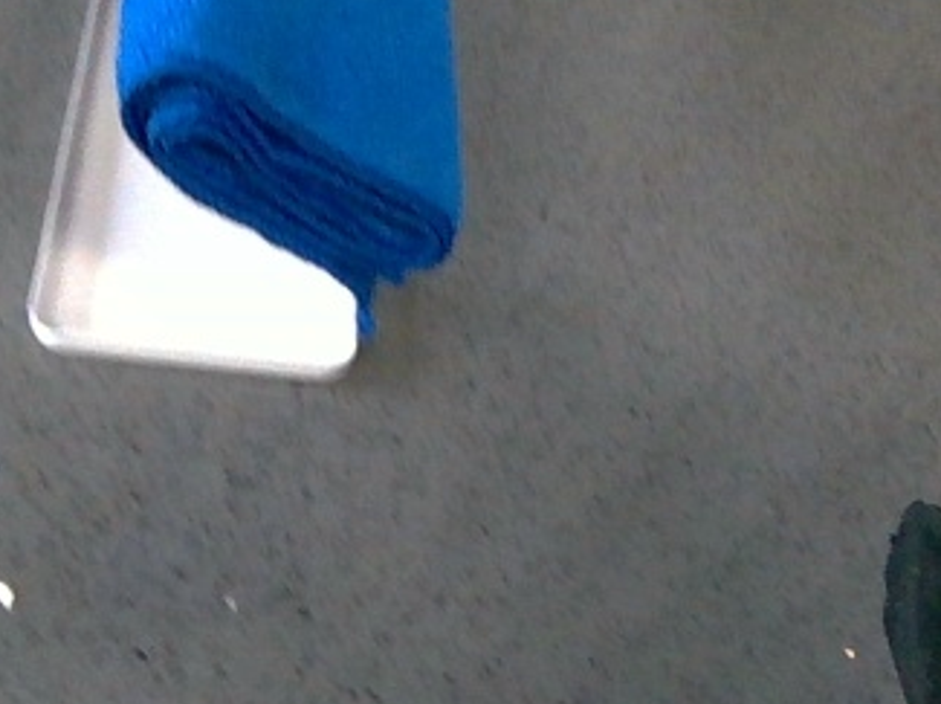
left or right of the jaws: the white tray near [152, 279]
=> left
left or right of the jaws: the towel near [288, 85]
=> left
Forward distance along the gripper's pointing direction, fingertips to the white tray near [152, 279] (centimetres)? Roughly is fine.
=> approx. 27 centimetres
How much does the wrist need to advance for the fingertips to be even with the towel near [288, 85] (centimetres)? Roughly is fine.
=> approx. 18 centimetres
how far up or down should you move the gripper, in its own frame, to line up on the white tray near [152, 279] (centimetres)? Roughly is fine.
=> down by 12 centimetres
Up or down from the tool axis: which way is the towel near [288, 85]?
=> down
